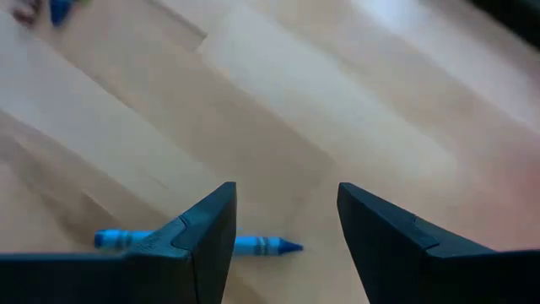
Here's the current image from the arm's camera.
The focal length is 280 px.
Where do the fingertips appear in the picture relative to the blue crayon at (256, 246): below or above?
above
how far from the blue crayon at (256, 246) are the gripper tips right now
approximately 37 mm
